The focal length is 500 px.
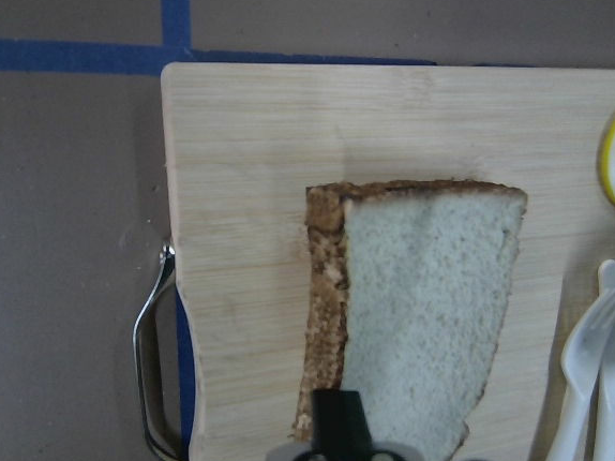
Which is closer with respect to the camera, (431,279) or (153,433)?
(431,279)

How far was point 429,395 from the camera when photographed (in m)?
0.18

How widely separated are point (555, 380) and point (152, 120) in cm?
22.8

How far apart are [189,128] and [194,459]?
13.6cm

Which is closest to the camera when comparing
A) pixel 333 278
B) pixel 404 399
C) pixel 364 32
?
pixel 333 278

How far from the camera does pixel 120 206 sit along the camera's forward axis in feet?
0.60

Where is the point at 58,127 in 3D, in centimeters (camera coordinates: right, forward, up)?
(-8.6, 17.2, 3.6)

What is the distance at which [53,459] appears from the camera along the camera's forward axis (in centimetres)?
19.8

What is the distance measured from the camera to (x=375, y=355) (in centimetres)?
16.5

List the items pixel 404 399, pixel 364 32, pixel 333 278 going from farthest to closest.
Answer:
pixel 364 32 → pixel 404 399 → pixel 333 278

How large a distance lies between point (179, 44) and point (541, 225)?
17.2 cm

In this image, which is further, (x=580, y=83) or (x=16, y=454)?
(x=580, y=83)

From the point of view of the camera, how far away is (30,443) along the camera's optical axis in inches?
7.63

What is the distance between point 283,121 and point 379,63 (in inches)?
1.98

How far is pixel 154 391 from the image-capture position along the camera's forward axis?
0.669 feet

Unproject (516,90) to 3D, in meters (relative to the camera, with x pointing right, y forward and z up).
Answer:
(0.086, 0.208, 0.058)

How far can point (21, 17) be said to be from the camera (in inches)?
6.36

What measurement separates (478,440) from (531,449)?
37 mm

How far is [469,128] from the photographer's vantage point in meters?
0.20

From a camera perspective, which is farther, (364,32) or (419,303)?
(364,32)

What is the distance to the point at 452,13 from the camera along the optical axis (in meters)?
0.20

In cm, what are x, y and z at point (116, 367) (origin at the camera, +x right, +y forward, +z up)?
(-7.7, 19.7, -5.5)

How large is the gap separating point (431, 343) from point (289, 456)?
6.2 centimetres
